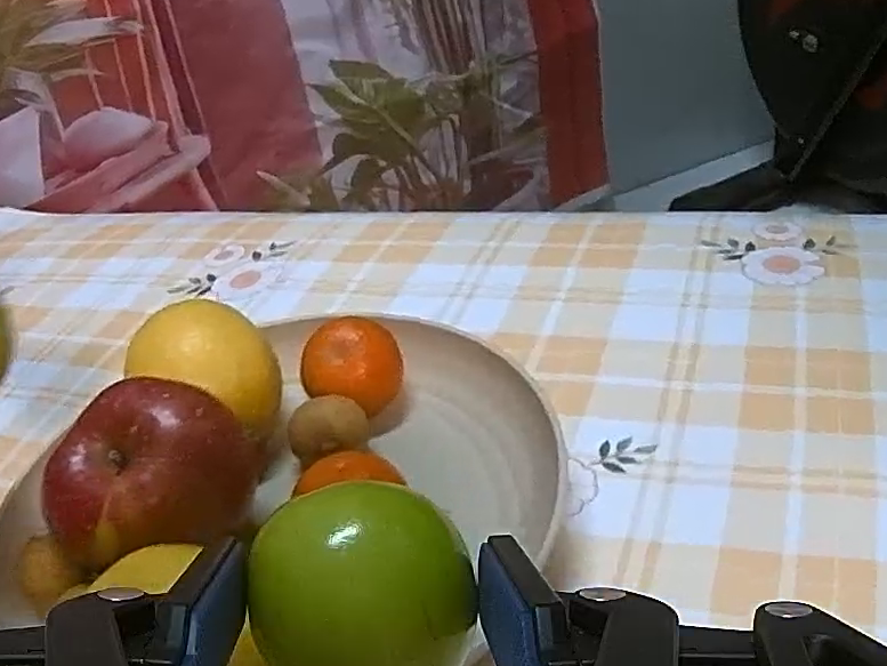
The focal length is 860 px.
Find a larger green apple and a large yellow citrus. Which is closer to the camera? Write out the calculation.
Larger green apple: pixel (360, 576), depth: about 12.4 cm
Large yellow citrus: pixel (202, 344), depth: about 29.6 cm
Compare the depths: 12.4 < 29.6
Closer to the camera: larger green apple
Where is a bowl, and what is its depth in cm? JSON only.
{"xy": [474, 436], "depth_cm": 29.3}
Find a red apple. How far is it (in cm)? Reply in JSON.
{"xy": [158, 463], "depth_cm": 23.8}
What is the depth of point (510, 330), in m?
0.354
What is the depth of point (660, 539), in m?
0.243
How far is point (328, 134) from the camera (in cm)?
86.3
